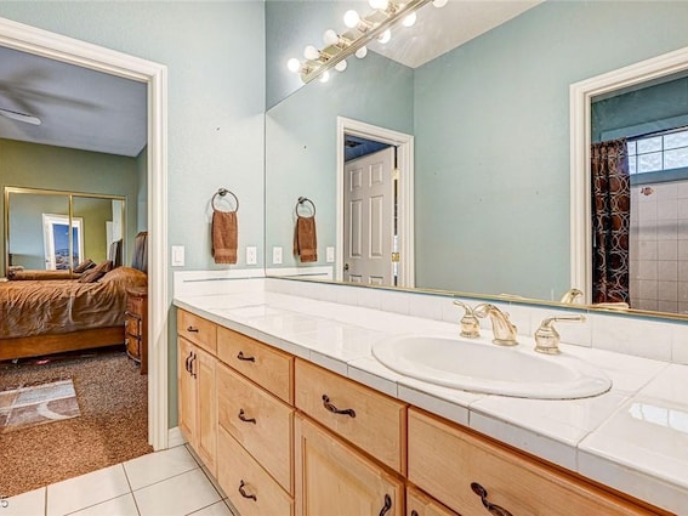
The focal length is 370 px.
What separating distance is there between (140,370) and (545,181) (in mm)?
3438

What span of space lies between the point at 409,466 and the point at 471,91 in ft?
3.93

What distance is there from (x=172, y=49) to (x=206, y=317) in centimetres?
153

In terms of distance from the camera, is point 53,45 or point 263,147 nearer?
point 53,45

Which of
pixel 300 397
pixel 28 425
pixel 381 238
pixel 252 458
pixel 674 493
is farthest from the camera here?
pixel 28 425

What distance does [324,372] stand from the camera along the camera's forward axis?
964mm

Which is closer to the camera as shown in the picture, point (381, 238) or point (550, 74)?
point (550, 74)

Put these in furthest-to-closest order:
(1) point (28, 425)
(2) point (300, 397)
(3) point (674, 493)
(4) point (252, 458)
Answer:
(1) point (28, 425), (4) point (252, 458), (2) point (300, 397), (3) point (674, 493)

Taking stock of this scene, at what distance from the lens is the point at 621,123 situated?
1009 mm

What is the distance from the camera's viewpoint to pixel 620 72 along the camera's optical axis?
1001 mm

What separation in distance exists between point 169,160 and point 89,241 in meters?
4.28

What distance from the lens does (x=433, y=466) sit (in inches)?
27.3

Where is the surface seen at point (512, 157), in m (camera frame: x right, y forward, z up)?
(0.54, 1.22, 0.32)

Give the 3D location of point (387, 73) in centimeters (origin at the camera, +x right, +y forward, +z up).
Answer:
(19, 164, 81)

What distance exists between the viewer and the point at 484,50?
1294mm

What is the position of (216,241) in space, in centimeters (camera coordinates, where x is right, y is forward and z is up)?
(-74, 212, 10)

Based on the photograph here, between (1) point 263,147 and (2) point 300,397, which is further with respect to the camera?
(1) point 263,147

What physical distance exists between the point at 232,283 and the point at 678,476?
2085mm

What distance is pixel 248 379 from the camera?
1305 mm

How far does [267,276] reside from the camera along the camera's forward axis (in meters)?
2.35

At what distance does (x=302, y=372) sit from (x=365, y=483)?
0.32 meters

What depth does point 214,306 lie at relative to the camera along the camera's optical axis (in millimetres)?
1766

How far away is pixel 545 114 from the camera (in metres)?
1.15
